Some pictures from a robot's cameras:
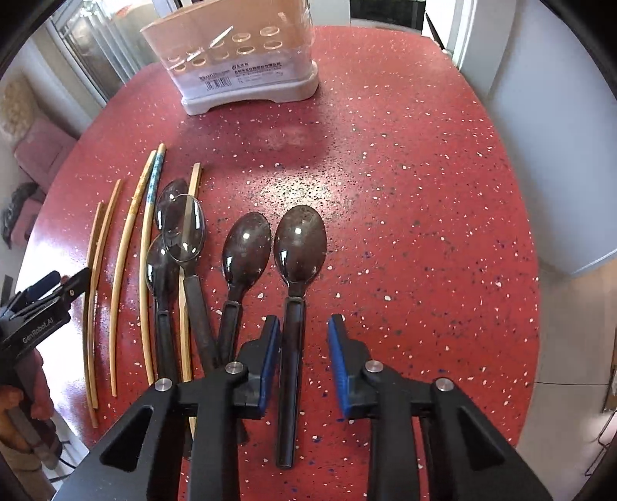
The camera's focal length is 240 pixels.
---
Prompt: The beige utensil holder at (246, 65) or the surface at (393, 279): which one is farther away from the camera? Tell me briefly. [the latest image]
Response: Looks like the beige utensil holder at (246, 65).

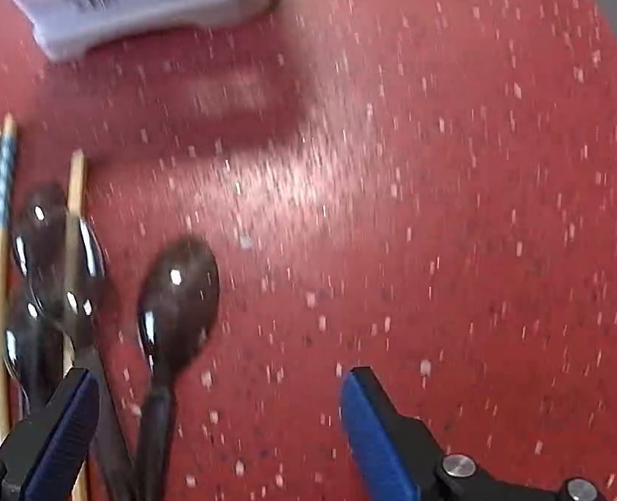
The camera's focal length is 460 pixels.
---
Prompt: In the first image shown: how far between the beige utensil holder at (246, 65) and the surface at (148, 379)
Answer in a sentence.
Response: That's roughly 27.3 centimeters.

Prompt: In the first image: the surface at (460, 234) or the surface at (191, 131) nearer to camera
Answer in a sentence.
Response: I'd say the surface at (460, 234).

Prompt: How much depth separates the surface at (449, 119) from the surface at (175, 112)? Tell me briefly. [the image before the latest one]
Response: Something like 5.7 centimeters.

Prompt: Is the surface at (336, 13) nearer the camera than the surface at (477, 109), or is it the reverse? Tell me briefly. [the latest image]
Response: The surface at (477, 109), I think.

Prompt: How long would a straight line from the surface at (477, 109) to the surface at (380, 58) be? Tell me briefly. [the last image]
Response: approx 5.2 centimeters

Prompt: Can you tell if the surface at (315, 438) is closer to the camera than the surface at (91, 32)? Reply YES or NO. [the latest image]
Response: YES

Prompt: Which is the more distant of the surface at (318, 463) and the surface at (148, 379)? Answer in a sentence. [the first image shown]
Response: The surface at (148, 379) is farther.

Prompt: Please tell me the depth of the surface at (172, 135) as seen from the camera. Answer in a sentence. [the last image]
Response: Its depth is about 20.0 centimeters.

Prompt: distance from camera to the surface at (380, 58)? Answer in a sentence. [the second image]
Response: It's 20.4 centimeters away.

